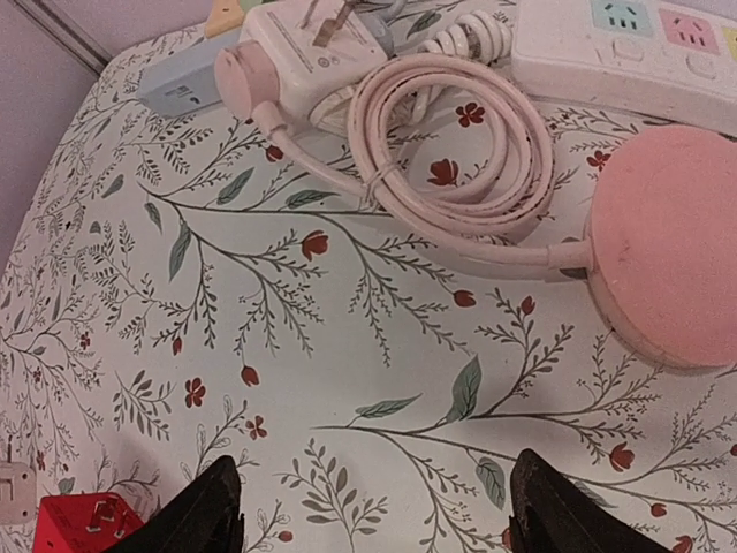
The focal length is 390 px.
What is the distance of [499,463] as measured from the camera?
0.140 metres

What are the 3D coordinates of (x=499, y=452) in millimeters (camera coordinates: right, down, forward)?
(52, 71, 142)

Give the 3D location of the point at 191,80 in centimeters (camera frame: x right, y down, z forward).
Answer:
(-12.5, -13.7, 23.4)

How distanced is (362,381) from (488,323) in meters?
0.060

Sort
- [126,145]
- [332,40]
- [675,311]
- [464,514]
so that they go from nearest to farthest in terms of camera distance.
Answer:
[675,311]
[464,514]
[332,40]
[126,145]

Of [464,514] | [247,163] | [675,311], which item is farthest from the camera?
[247,163]

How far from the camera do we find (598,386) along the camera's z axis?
0.448ft

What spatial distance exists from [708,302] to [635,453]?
66 mm

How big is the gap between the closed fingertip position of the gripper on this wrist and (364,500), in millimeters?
74

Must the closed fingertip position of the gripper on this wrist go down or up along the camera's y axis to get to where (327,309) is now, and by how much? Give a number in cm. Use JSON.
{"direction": "up", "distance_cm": 3.6}

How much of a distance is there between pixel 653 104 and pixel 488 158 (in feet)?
0.313

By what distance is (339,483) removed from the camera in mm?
157

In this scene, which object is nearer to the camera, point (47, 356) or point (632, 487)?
point (632, 487)

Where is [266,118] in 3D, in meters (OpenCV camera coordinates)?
(-0.044, -0.067, 0.156)

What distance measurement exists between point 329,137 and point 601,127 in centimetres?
15.2

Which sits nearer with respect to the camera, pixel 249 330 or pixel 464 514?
pixel 464 514

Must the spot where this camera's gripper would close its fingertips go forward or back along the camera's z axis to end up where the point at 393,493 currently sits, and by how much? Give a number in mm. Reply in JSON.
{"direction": "forward", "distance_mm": 56}

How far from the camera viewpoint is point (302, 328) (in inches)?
7.33

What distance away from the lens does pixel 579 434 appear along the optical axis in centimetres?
13.3

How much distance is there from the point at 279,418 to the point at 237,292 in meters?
0.072

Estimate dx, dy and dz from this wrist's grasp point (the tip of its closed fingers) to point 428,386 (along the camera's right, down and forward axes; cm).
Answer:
(2.3, -0.6, 6.6)

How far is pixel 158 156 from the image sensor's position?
10.84 inches

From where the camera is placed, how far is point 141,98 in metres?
0.248

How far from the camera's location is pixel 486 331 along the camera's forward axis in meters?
0.159

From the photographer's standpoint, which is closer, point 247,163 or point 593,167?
point 593,167

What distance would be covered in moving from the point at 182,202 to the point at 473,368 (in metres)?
0.212

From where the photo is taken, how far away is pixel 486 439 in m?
0.145
